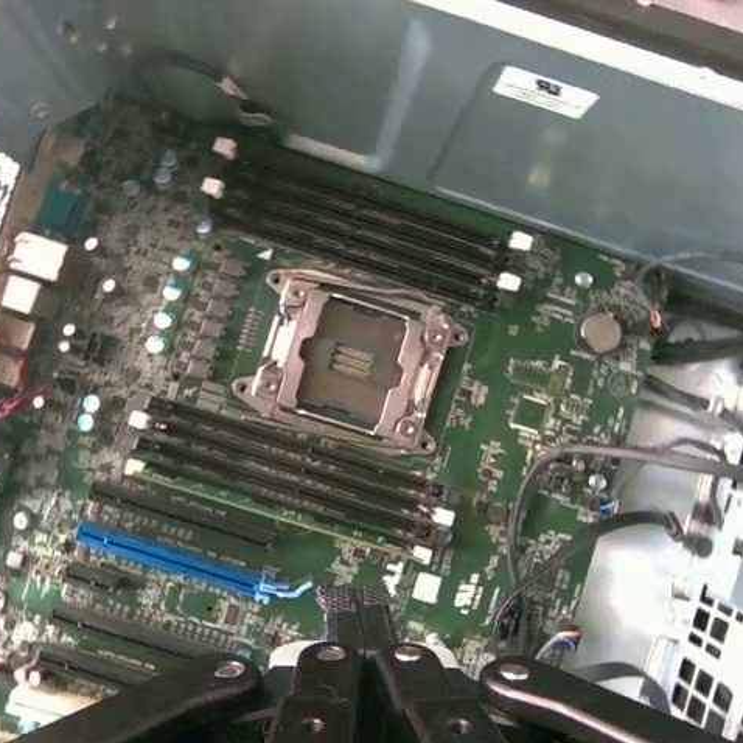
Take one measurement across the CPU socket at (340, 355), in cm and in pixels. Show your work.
Physical span ≈ 8.4 cm
Endpoints: (268, 335), (436, 383)
Span in the image = √((436 - 268)² + (383 - 335)²) = 175 px
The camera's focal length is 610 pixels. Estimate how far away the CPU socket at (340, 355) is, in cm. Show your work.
Distance = focal length × physical span / span in the image = 610 × 8.4 / 175 = 29.3 cm
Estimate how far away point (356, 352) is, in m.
0.300
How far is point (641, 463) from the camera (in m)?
0.280
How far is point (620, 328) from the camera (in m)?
0.305
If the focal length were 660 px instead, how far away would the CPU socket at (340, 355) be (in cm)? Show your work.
Distance = focal length × physical span / span in the image = 660 × 8.4 / 175 = 31.7 cm
